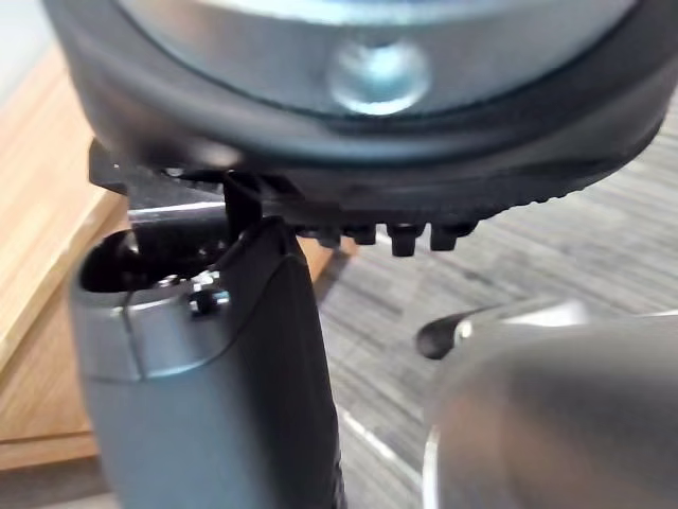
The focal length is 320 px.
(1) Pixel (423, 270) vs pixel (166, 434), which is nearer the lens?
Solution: pixel (166, 434)
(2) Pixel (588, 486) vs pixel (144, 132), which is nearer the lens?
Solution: pixel (144, 132)
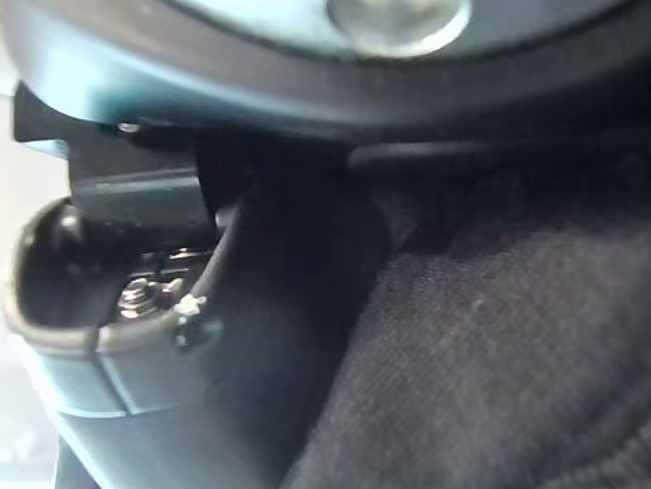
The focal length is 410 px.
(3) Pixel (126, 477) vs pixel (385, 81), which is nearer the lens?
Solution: pixel (385, 81)
